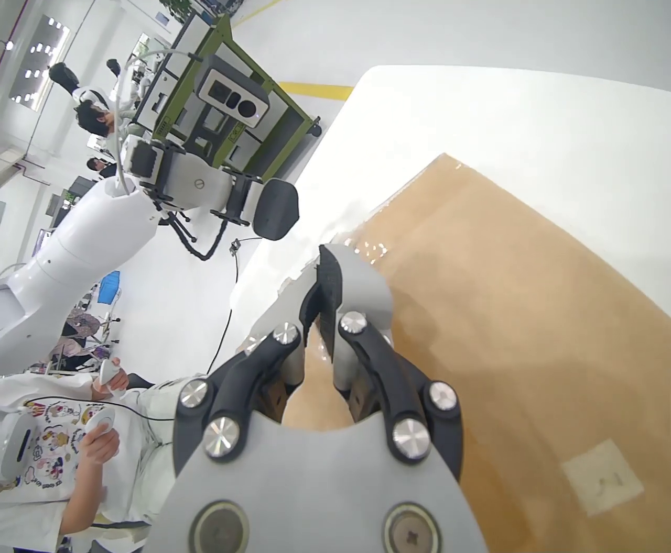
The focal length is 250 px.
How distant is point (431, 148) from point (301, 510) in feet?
1.26

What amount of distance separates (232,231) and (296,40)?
2.12 meters

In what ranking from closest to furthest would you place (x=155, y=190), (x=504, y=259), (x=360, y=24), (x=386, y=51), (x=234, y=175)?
(x=504, y=259)
(x=155, y=190)
(x=234, y=175)
(x=386, y=51)
(x=360, y=24)

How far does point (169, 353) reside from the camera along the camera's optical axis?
2060mm

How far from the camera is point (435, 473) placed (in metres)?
0.05

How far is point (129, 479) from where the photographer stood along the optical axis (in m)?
0.67

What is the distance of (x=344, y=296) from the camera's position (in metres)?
0.10

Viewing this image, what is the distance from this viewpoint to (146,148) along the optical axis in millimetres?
164

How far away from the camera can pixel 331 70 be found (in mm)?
1836

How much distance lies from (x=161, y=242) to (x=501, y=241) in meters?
3.67

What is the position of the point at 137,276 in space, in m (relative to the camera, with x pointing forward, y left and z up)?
(3.300, 2.520, -0.111)

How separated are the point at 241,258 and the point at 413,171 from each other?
1631 mm

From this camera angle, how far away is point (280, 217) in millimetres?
244

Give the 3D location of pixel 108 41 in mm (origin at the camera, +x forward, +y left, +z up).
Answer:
(4009, 3893, 4117)

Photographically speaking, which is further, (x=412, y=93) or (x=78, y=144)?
(x=78, y=144)

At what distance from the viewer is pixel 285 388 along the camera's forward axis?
85 millimetres

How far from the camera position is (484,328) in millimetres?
109

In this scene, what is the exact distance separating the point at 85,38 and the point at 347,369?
276.15 inches

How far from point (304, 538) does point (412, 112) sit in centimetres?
45.5

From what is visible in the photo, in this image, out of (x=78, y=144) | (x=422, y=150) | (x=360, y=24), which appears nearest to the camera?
(x=422, y=150)

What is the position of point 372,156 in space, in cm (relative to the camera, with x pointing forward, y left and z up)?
(40.1, -7.6, 18.2)

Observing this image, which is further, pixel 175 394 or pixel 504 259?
pixel 175 394
